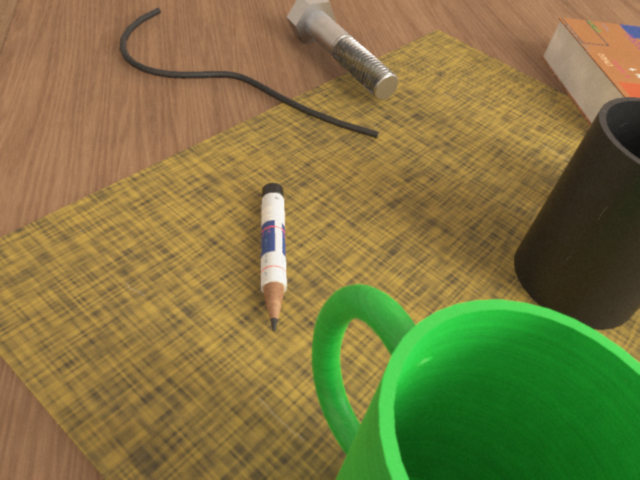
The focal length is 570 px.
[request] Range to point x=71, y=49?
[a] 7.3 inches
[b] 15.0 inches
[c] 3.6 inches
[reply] [b]
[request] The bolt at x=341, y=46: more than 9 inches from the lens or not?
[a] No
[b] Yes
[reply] [b]
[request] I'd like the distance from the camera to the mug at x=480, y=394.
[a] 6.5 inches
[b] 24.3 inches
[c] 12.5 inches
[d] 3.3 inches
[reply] [a]
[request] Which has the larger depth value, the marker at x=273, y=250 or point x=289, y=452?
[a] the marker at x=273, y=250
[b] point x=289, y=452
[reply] [a]
